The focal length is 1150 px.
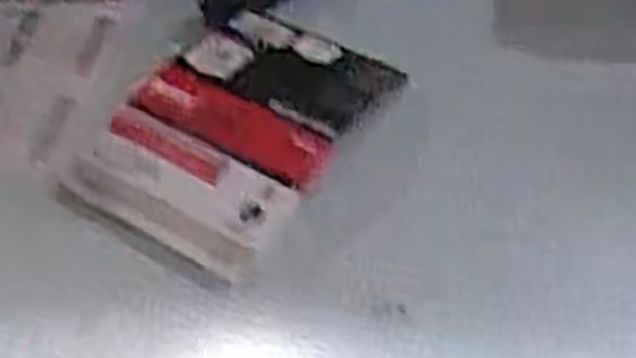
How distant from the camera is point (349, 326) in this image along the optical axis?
0.48 metres

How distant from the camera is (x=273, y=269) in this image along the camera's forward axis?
1.627 ft

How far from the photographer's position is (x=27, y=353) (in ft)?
1.70

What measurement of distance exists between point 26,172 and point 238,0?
0.14 meters

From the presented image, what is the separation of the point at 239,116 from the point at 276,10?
0.260ft

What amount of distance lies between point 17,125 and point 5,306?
0.10m

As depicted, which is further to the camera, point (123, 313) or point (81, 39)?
point (81, 39)

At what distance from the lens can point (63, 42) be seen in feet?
1.98

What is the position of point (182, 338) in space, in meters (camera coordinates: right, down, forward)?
(-0.058, 0.068, 0.496)

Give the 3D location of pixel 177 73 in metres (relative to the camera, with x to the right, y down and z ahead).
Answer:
(-0.067, -0.051, 0.557)

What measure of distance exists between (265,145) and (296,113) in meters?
0.02

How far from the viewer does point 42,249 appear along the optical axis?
54.5 centimetres

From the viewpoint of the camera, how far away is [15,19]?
0.61 metres

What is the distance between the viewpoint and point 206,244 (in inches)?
20.00

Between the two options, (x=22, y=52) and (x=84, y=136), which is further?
(x=22, y=52)

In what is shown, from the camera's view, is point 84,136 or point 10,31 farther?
point 10,31

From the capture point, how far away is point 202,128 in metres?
0.54

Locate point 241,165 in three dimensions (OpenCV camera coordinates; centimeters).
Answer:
(-3.4, -0.6, 52.3)

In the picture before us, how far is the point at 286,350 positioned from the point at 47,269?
13.0 cm

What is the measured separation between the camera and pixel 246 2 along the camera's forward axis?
607 mm

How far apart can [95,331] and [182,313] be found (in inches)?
1.67
